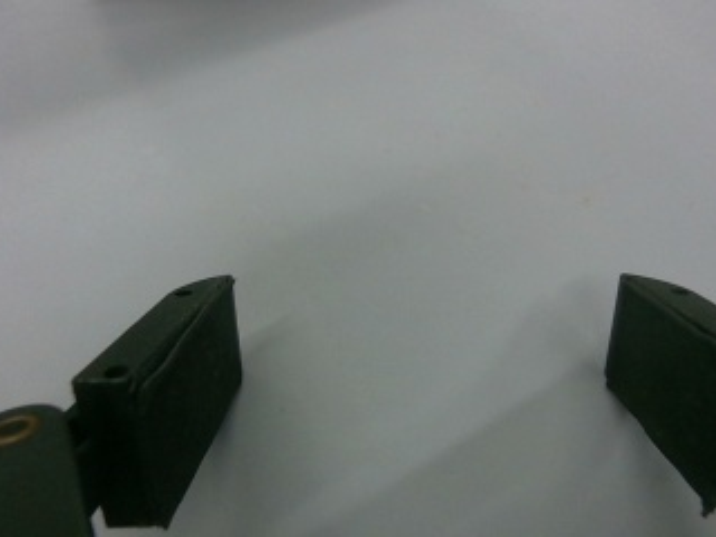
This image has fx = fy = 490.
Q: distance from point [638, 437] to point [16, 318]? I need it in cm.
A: 13.5cm or so.
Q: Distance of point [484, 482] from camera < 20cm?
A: Yes.
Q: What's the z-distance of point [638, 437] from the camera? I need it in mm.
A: About 91mm from the camera.
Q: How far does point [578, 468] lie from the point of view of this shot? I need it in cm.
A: Depth: 9.4cm.
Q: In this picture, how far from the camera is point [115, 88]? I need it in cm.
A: 15.4cm from the camera.
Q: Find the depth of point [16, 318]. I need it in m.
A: Close to 0.114m.
